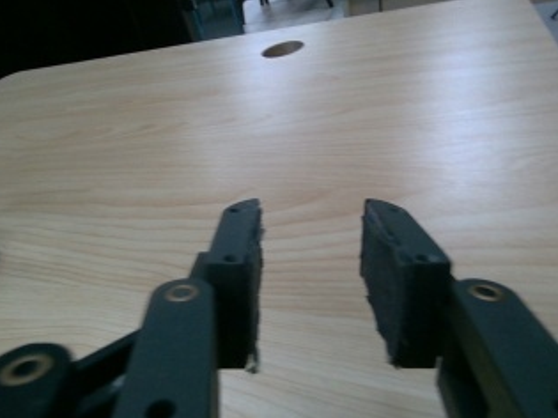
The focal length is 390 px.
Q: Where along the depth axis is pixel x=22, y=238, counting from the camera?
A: 0.261 meters
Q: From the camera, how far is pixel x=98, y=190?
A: 0.285 meters
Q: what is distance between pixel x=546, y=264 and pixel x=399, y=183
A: 0.081 meters
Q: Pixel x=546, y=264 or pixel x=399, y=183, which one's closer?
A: pixel x=546, y=264
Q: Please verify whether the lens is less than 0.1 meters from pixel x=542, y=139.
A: nope
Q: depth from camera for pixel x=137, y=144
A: 0.332 meters
